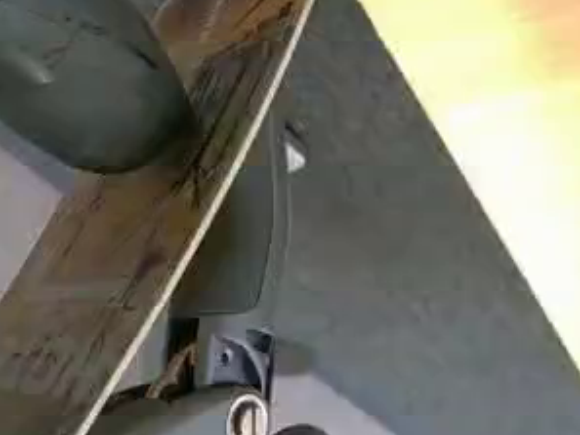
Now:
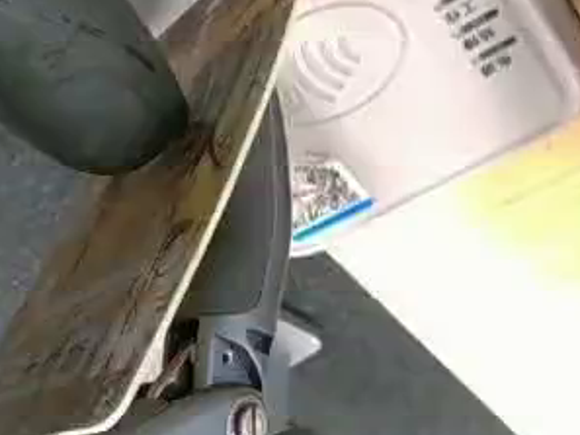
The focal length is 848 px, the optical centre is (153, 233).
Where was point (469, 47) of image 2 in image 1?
out of view
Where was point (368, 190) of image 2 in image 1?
out of view
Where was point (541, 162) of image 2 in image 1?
out of view
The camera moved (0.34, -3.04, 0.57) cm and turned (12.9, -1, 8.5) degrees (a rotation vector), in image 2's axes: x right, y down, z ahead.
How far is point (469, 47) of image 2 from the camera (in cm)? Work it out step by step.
Same point in image 1: out of view, so can't triangulate
Depth by eye: about 16.6 cm
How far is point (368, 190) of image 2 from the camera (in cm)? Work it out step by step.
Same point in image 1: out of view, so can't triangulate
Depth by eye: about 19.6 cm
